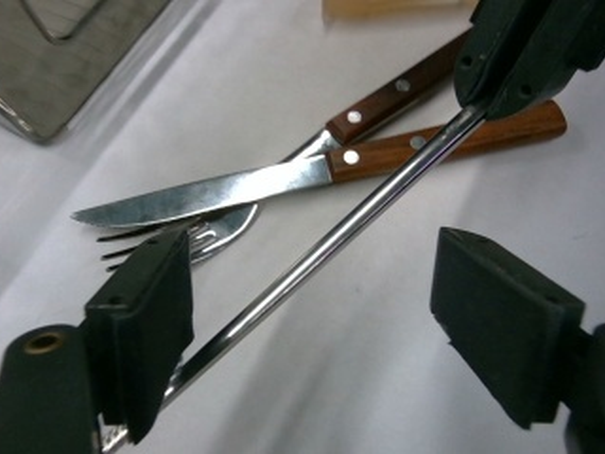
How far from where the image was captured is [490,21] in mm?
104

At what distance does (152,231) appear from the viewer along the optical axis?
167mm

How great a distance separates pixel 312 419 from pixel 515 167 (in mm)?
127

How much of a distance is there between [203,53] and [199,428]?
172 millimetres

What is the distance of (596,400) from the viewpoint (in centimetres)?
5.8

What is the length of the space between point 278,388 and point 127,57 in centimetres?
17.8

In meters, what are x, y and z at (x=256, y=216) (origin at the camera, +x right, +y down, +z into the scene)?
(-0.019, -0.004, 0.169)

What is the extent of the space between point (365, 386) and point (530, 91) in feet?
0.34

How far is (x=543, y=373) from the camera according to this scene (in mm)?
65

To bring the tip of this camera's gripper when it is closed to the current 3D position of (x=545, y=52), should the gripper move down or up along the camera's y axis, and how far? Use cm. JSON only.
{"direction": "up", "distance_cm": 4.8}

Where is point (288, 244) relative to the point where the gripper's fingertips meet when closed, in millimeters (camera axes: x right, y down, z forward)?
(-10, 0, 50)

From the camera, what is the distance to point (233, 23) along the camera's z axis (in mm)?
213

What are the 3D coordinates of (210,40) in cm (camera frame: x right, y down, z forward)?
(-4.8, -9.6, 20.9)

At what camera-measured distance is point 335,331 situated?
150mm

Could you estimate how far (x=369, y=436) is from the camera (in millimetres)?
137

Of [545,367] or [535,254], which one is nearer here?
[545,367]

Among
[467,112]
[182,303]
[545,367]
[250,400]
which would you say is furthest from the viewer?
[250,400]

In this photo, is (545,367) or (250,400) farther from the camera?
(250,400)

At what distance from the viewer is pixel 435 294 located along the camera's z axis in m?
0.10

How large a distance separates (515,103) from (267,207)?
0.10m

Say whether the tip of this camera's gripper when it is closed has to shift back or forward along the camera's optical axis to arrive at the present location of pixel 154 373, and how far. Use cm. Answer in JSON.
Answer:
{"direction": "back", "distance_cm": 4.5}

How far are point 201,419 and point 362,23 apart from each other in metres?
0.19

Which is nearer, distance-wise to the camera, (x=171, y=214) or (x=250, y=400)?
(x=250, y=400)

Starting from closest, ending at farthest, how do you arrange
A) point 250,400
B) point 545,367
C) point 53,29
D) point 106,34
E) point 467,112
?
point 545,367 < point 467,112 < point 250,400 < point 53,29 < point 106,34

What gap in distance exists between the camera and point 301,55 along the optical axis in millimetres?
202

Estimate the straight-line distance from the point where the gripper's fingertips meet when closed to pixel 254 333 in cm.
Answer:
5.4

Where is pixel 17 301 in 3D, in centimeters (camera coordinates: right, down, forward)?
(-11.5, 3.0, 15.9)
